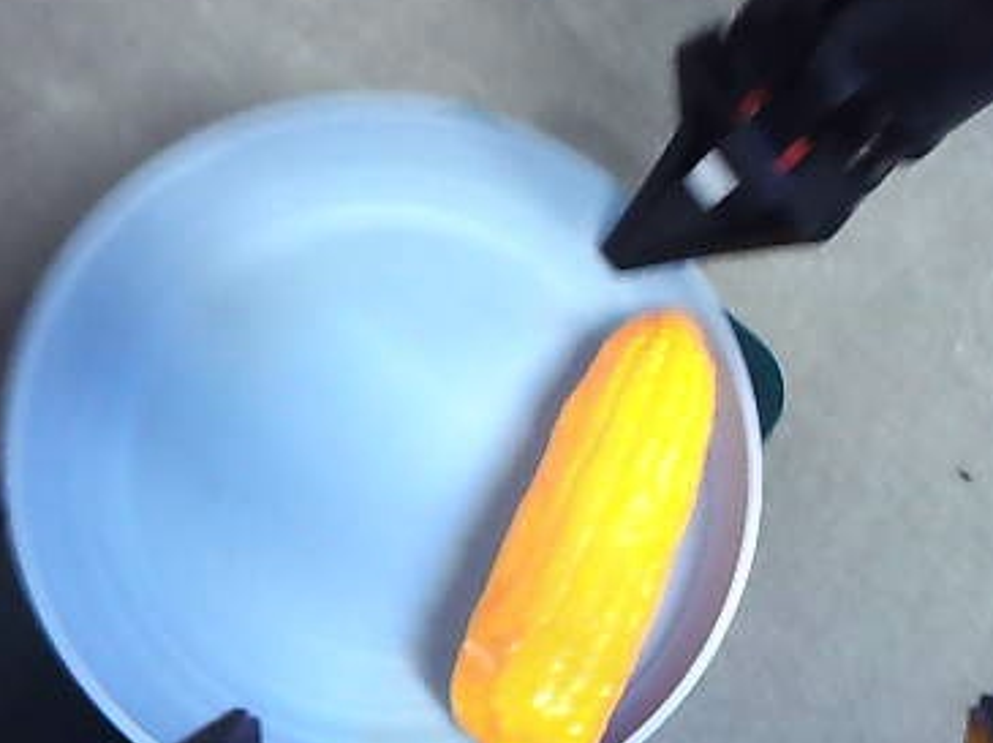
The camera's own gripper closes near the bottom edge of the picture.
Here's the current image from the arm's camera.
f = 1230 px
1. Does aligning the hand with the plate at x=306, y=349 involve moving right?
no
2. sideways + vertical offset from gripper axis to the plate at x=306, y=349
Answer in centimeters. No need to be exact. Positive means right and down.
(-10, 4)
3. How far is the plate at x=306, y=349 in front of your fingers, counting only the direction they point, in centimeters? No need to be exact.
27
